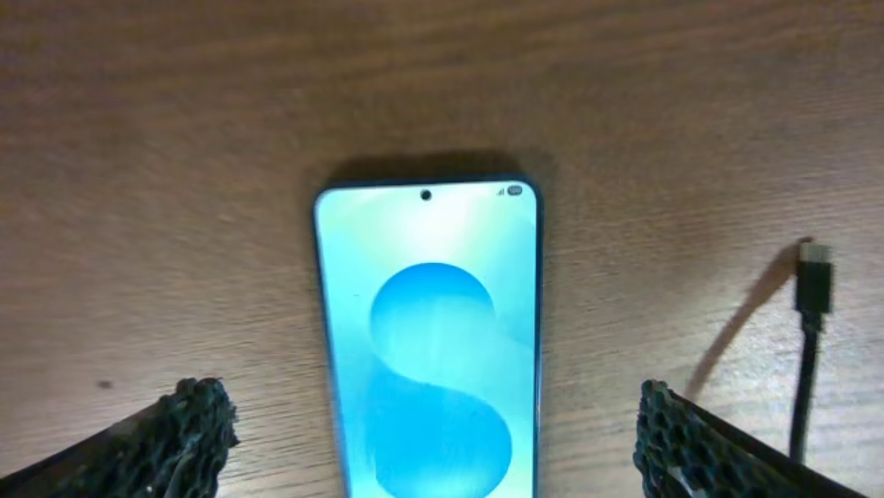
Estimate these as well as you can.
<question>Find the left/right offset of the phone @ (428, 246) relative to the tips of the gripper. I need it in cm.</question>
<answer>0.4 left</answer>
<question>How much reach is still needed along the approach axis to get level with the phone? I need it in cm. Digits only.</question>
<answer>6.6</answer>
